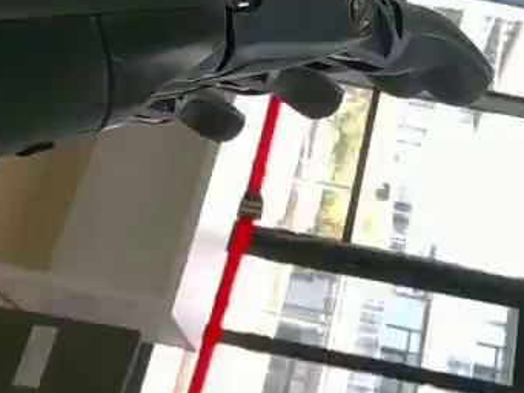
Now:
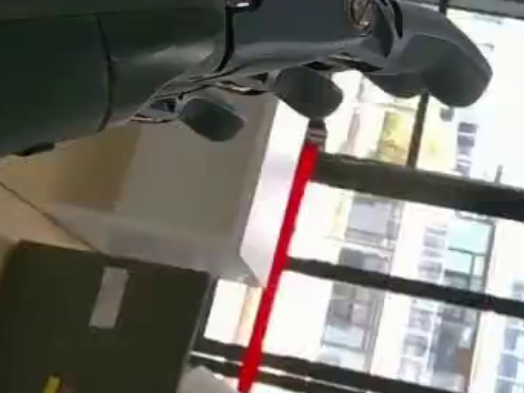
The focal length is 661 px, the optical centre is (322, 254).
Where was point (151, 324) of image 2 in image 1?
[79, 383]
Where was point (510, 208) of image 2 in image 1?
[444, 282]
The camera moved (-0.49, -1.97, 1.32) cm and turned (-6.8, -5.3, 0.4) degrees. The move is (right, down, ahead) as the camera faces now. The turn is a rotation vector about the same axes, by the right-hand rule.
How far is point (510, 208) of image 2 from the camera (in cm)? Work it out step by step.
In image 1: (444, 282)
Lens distortion: small
Without the rotation = (444, 282) rotated by (6.8, 5.3, -0.4) degrees = (509, 202)
Parallax in y = 202 - 208 = -6 px, too small to triangulate
Depth by eye ~ 299.4 cm
